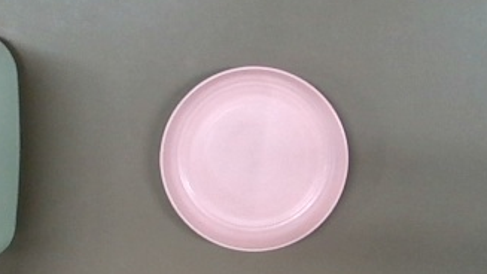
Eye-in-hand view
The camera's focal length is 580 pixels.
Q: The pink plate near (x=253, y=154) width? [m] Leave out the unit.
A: 0.198
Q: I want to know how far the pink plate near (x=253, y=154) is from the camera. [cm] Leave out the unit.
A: 62.9
